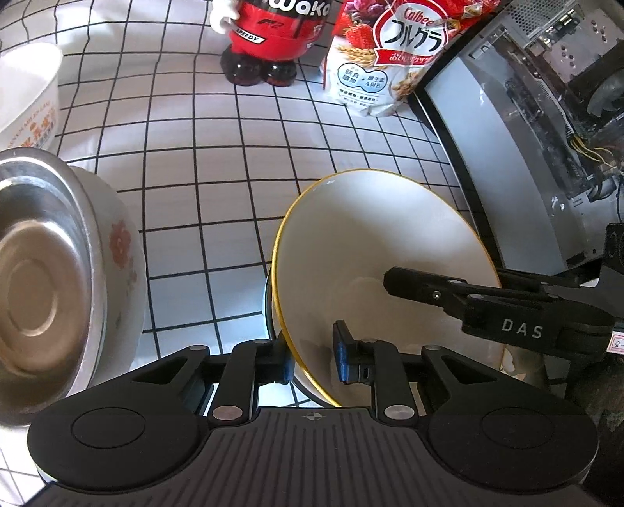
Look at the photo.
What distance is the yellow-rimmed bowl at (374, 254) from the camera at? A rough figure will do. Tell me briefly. The yellow-rimmed bowl at (374, 254) sits about 187 millimeters away.
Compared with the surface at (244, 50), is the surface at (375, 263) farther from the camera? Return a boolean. False
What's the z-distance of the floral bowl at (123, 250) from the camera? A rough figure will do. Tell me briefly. That's 160 millimeters.
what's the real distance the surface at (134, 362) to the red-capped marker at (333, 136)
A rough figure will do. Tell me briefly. I can't tell, because I don't see any red-capped marker.
